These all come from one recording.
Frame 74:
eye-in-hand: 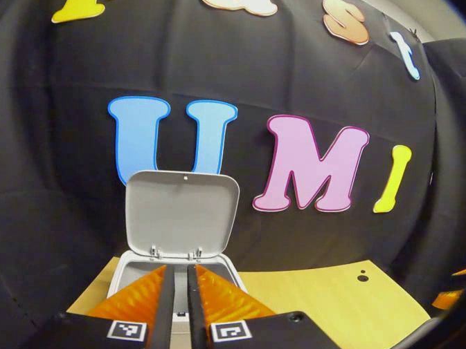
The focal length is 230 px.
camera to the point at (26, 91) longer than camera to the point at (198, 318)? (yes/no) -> yes
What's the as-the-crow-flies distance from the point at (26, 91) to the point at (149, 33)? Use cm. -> 41.2 centimeters
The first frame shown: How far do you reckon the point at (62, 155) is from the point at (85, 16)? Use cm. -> 49.0 centimeters
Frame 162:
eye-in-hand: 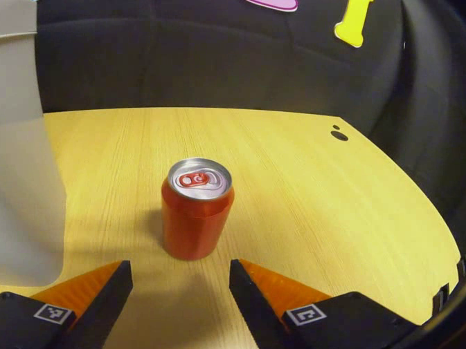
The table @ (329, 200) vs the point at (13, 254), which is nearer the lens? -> the point at (13, 254)
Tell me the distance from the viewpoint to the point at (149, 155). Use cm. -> 37.1 centimeters
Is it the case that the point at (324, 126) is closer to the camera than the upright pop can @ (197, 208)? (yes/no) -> no
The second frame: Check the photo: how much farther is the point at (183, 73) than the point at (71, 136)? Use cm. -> 8.6 centimeters
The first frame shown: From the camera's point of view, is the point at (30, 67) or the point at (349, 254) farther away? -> the point at (349, 254)
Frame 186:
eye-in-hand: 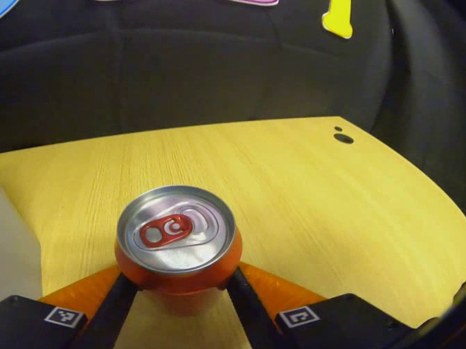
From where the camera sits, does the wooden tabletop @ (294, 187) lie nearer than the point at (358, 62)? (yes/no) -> yes
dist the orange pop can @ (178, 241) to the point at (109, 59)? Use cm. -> 37.5 centimeters
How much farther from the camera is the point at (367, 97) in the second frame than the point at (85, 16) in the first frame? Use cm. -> 33.8 centimeters
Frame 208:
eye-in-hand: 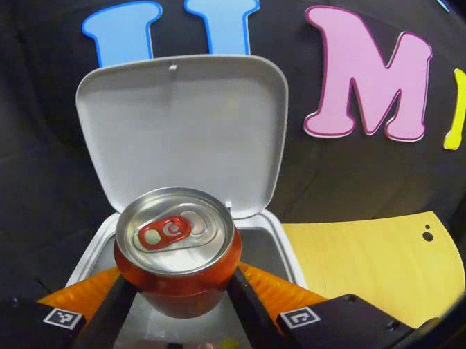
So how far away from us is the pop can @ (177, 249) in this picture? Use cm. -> 9.5 centimeters
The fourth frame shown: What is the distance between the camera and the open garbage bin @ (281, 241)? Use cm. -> 22.2 centimeters
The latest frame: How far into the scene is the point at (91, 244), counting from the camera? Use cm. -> 19.2 centimeters
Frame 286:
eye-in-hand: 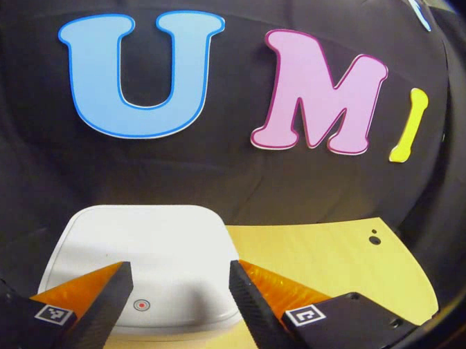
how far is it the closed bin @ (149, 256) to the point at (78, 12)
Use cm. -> 49.4 centimeters
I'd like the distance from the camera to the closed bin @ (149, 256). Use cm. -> 23.0 centimeters
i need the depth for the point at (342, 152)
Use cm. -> 55.0 centimeters
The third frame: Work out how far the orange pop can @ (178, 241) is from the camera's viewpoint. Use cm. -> 9.9 centimeters
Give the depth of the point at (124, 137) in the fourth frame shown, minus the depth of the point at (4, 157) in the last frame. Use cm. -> -16.4 centimeters
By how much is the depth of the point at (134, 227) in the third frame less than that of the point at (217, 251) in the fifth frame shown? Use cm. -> 15.4 centimeters
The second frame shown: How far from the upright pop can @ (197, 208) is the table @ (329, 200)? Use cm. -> 28.7 centimeters
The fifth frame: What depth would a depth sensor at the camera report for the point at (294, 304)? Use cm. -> 8.8 centimeters
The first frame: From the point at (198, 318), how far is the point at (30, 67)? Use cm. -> 75.6 centimeters
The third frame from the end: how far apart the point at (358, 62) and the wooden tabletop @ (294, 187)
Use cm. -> 53.8 centimeters
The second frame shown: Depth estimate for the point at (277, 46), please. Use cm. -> 44.1 centimeters
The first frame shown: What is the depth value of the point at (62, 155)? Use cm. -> 48.3 centimeters
